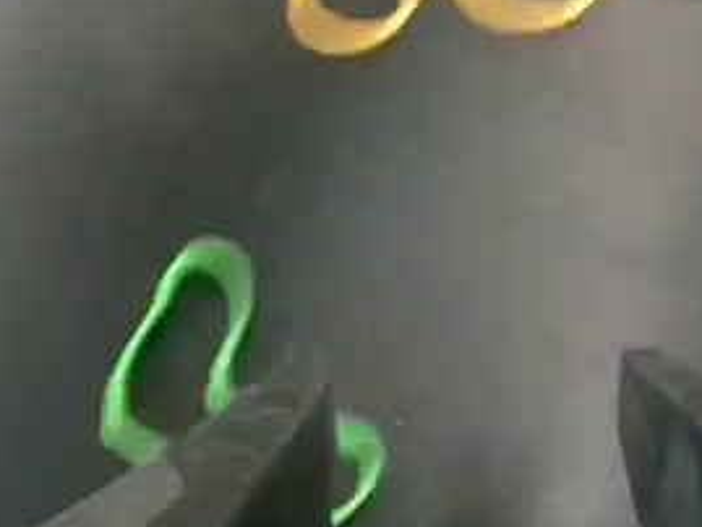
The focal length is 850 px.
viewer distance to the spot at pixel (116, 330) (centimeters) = 18.2
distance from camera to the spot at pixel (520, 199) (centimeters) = 18.7
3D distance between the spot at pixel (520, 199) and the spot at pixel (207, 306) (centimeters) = 7.2
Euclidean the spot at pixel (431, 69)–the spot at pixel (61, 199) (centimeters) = 8.9
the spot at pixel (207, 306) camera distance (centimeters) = 18.3
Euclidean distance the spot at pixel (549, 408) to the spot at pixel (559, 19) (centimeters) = 9.4
